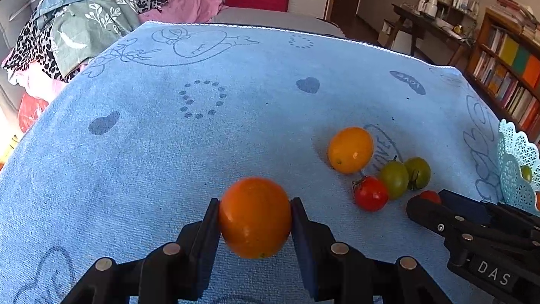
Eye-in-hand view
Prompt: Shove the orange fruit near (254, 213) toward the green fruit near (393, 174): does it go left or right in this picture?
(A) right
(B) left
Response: A

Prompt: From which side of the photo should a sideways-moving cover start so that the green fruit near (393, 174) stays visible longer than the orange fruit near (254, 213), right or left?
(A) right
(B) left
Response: B

